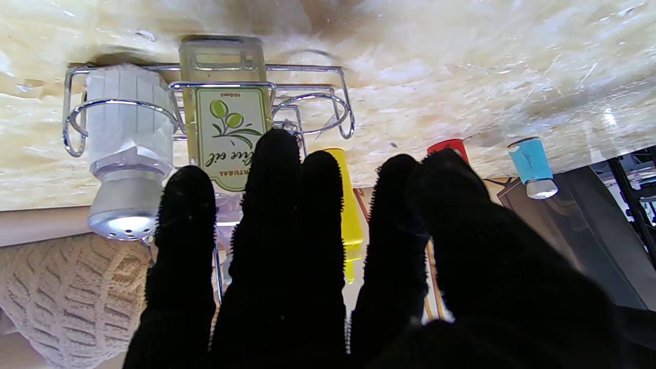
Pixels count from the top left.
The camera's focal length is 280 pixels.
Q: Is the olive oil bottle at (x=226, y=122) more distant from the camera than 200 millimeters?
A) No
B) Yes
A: A
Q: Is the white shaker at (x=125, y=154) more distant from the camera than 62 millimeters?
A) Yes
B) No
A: A
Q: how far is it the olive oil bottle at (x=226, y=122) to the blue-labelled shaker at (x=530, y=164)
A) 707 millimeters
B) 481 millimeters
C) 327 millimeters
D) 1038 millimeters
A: B
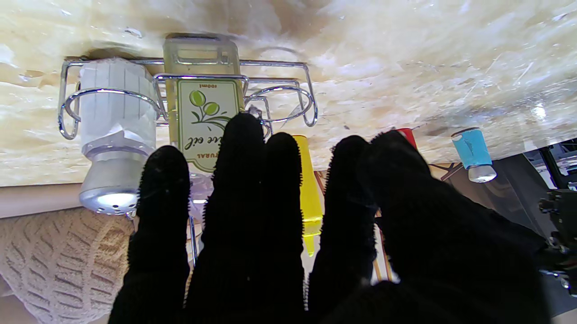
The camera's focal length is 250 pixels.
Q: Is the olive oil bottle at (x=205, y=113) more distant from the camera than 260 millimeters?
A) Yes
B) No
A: B
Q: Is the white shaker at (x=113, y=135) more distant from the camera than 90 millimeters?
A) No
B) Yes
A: B
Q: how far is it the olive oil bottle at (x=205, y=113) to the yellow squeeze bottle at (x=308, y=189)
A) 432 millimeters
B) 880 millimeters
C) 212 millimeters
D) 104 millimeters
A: C
